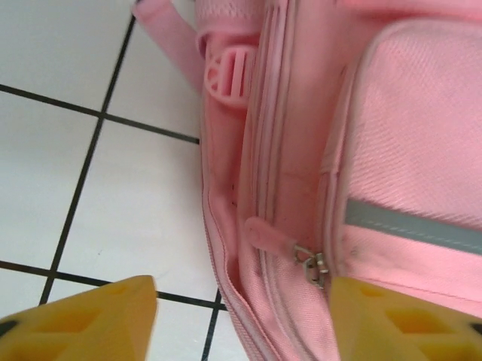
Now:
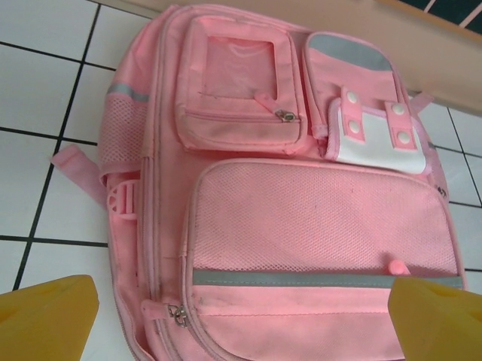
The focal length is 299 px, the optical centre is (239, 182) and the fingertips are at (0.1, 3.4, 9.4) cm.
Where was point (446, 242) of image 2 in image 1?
out of view
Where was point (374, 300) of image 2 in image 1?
out of view
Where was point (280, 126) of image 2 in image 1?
out of view
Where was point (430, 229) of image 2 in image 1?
out of view
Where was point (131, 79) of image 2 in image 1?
out of view
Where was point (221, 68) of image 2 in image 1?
out of view
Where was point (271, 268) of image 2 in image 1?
[468, 223]
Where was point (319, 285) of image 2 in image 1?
out of view
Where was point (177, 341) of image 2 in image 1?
[289, 295]
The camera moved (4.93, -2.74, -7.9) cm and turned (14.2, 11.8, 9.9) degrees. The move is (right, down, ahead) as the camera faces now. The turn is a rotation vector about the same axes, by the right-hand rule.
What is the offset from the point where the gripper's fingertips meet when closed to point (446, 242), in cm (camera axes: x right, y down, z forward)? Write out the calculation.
In image 1: out of view, so can't triangulate
Depth: about 24.8 cm
Right of the camera: about 17.4 cm
Down from the camera: about 5.1 cm
Offset = (right, down, depth) - fingertips = (17.4, 5.1, 24.8) - (0.1, 3.4, 9.4) = (17.3, 1.7, 15.4) cm
Would closing now pinch that exact spot? no
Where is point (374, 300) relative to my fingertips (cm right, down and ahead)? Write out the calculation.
In image 1: out of view, so can't triangulate
Depth: about 21.7 cm
Right of the camera: about 9.9 cm
Down from the camera: about 8.7 cm
Offset = (right, down, depth) - fingertips = (9.9, 8.7, 21.7) - (0.1, 3.4, 9.4) = (9.8, 5.3, 12.3) cm
Would closing now pinch that exact spot? no
